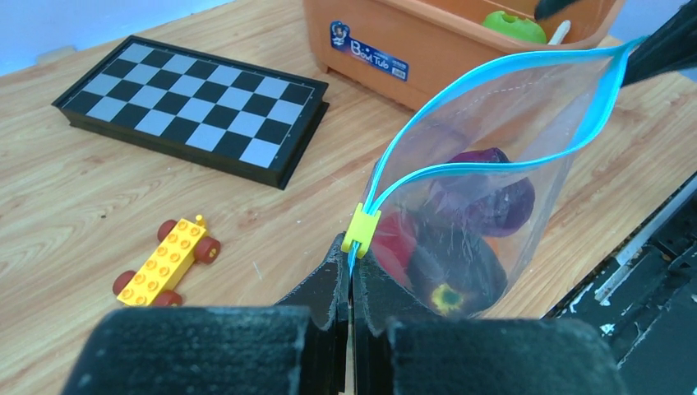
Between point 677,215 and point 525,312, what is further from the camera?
point 677,215

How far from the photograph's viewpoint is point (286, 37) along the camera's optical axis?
23.32 inches

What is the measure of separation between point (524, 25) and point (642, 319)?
41.1 centimetres

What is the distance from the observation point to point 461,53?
36.0 centimetres

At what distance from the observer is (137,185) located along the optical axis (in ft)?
1.398

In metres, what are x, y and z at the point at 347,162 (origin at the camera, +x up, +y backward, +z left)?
(0.049, -0.453, 0.010)

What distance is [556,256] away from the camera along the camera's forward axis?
0.392 m

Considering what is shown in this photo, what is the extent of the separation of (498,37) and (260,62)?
369 mm

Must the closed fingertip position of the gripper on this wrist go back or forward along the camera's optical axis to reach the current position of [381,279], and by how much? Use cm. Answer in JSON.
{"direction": "back", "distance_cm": 5.1}

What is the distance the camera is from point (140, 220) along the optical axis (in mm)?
401

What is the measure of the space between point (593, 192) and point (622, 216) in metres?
0.042

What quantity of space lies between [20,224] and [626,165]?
2.433 ft

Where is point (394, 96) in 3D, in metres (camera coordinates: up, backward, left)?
(0.140, -0.478, -0.053)

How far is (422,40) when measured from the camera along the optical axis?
0.380 meters

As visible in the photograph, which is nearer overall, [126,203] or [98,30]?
[126,203]

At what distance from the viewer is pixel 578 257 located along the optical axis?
1.288ft

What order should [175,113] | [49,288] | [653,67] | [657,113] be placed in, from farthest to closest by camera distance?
[657,113]
[175,113]
[49,288]
[653,67]

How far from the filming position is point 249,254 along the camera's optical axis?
0.383 meters

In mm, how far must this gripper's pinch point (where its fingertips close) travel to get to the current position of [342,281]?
51

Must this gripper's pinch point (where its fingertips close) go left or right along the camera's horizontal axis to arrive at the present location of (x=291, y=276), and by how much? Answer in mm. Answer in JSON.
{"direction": "left", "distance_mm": 65}

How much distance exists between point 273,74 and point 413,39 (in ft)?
0.659

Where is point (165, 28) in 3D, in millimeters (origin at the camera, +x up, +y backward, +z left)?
(294, -599, 322)

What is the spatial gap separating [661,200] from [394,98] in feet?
1.178

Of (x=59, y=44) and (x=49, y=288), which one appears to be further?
(x=59, y=44)

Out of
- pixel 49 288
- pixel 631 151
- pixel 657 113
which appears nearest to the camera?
pixel 49 288

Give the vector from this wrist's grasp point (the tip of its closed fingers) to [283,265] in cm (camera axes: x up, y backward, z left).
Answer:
(-5.1, -22.8, 7.4)

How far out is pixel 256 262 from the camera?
0.378m
